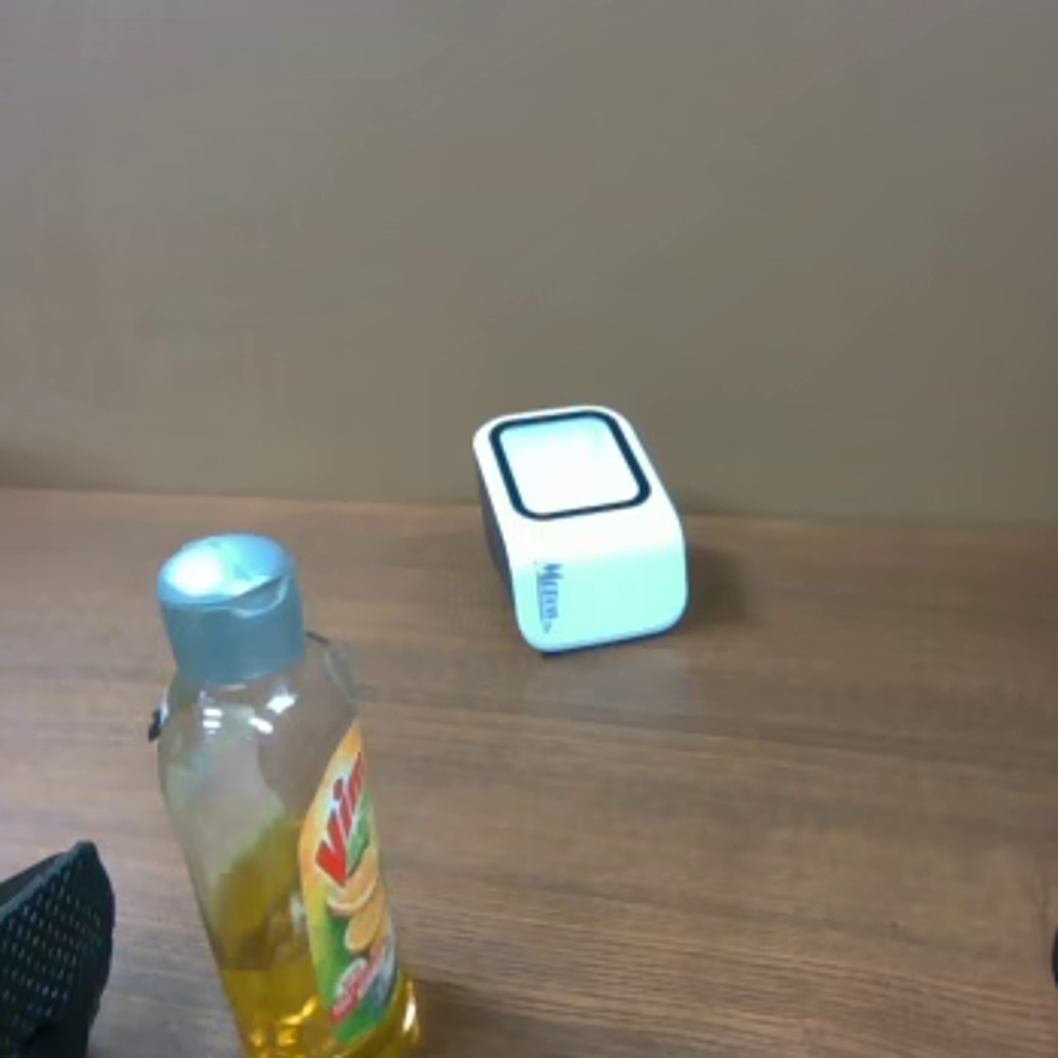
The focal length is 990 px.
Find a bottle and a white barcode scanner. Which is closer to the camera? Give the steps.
Bottle: pixel (262, 747), depth ≈ 22.7 cm
White barcode scanner: pixel (583, 525), depth ≈ 48.3 cm
Compare the depths: 22.7 < 48.3
Closer to the camera: bottle
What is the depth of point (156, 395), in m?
0.683
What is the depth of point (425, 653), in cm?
50.0
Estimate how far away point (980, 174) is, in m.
0.512
